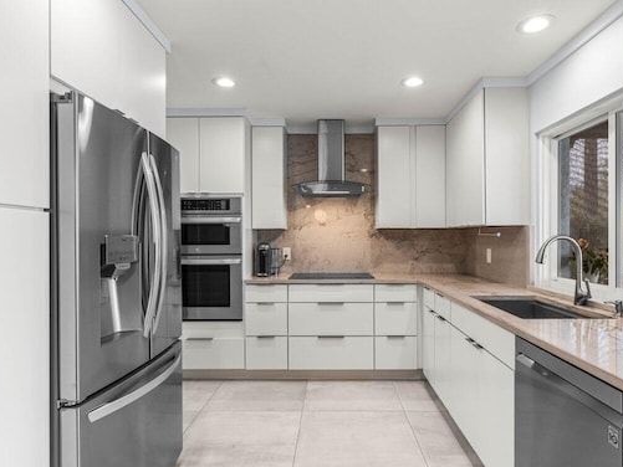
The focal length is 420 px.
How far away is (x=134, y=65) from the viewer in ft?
6.80

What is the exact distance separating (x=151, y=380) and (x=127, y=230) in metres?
0.67

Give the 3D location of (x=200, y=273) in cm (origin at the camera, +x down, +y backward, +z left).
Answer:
(35, -367, 93)

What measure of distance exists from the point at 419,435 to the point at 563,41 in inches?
97.8

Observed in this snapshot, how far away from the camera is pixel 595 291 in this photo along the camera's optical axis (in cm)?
224

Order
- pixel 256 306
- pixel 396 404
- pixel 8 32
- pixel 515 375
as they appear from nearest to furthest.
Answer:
1. pixel 8 32
2. pixel 515 375
3. pixel 396 404
4. pixel 256 306

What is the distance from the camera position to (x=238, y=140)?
370 centimetres

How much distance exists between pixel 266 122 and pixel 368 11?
79.8 inches

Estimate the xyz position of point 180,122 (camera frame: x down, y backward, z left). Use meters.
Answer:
(-0.94, -3.74, 1.10)

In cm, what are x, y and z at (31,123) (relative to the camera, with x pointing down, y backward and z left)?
(-33, -136, 84)

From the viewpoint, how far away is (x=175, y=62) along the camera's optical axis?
279 cm

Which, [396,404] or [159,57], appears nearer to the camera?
[159,57]

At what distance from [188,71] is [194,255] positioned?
1.48 m

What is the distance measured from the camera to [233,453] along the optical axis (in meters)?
2.44

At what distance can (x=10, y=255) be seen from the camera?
4.13 ft

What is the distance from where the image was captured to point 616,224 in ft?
6.92

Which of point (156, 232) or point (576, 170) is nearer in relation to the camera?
point (156, 232)

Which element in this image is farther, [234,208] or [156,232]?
[234,208]

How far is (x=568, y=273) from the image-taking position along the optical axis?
2.64m

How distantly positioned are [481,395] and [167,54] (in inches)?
103

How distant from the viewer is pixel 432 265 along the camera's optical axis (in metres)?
4.25

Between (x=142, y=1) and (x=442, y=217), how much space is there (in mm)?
2874

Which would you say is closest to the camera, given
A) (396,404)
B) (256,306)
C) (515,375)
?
(515,375)
